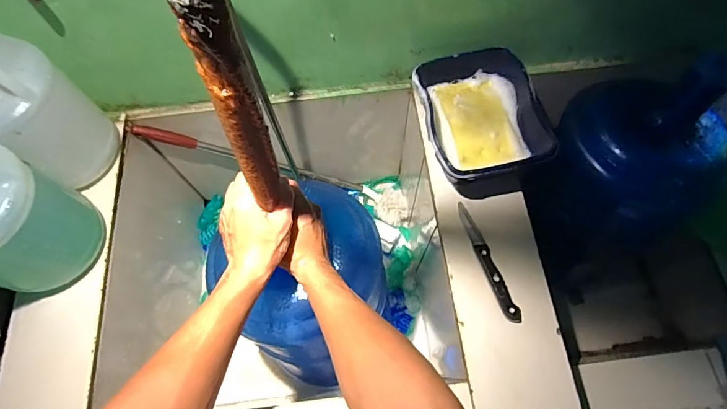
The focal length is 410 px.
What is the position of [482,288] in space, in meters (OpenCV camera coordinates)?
(0.165, 0.116, 0.565)

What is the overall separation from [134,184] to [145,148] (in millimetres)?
91

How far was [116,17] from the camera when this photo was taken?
1.885ft

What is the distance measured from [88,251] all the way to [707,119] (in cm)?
92.1

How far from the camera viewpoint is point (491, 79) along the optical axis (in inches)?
25.71

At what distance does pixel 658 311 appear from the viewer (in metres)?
0.882

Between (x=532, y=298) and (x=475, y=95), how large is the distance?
12.53 inches

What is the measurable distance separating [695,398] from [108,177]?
1006 millimetres

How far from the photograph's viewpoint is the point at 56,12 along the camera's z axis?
0.515 m

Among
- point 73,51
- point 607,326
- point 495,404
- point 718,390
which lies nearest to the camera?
point 495,404

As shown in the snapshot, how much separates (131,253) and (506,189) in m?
0.607

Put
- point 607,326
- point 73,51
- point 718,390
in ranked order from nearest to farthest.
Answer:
1. point 73,51
2. point 718,390
3. point 607,326

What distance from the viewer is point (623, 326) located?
887 millimetres

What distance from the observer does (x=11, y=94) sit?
0.495 meters

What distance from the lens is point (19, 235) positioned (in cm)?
48.2

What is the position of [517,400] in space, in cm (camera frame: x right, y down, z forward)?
(19.5, 24.8, 51.9)

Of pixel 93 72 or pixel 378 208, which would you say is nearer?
pixel 93 72

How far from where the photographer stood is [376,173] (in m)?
1.019

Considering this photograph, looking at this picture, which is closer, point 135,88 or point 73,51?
point 73,51

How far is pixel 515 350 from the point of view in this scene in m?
0.541

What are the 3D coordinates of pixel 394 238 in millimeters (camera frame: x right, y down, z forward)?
(69, 76, 918)

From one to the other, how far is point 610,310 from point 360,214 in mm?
654

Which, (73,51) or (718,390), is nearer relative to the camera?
(73,51)
